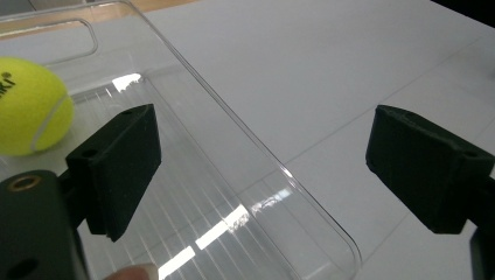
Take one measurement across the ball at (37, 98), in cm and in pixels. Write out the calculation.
Actual size ≈ 5.9 cm
Edges: (37, 64), (37, 152)
Size in pixels = 152 - 64 = 88 px
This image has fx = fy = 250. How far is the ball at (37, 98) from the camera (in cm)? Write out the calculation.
Depth = focal length * actual size / size in pixels = 250 * 5.9 / 88 = 16.8 cm
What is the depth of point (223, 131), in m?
0.221
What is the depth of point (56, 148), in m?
0.185
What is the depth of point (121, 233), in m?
0.072
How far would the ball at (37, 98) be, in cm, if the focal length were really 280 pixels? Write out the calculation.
Depth = focal length * actual size / size in pixels = 280 * 5.9 / 88 = 18.8 cm
